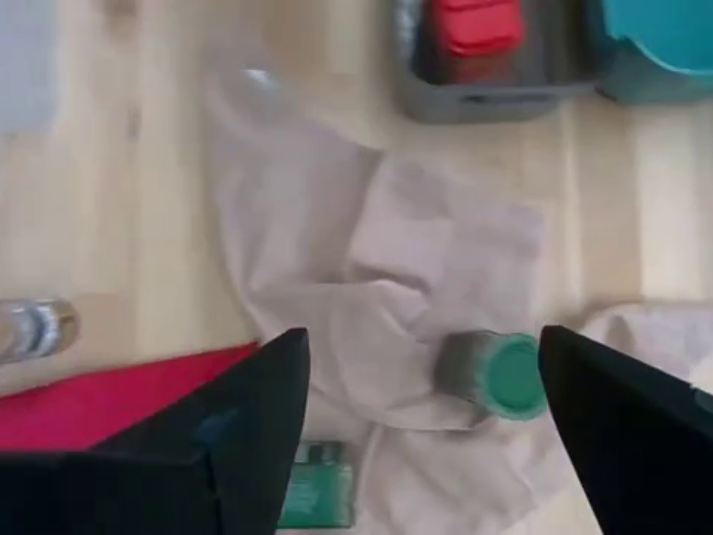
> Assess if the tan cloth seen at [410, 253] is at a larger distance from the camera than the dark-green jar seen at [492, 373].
Yes.
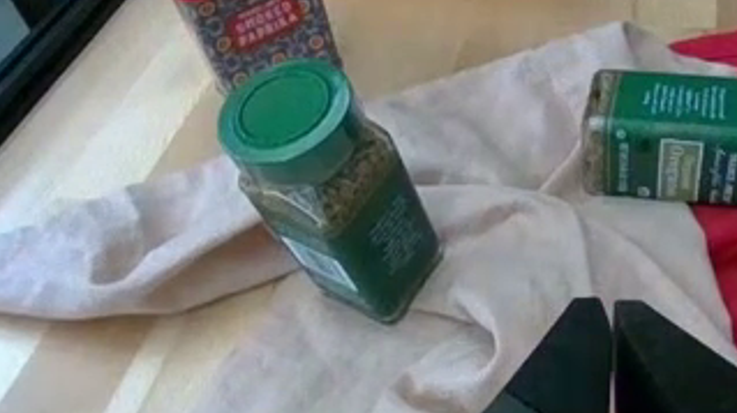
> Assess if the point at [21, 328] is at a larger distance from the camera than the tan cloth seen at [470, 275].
Yes.
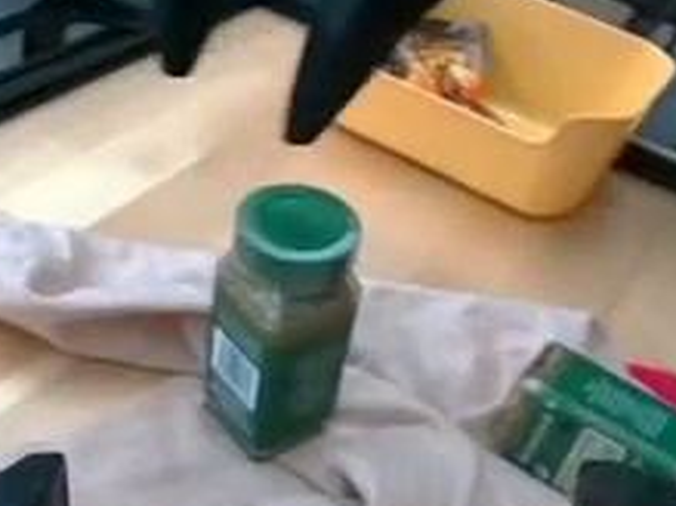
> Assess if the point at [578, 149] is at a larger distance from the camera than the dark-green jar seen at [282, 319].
Yes.
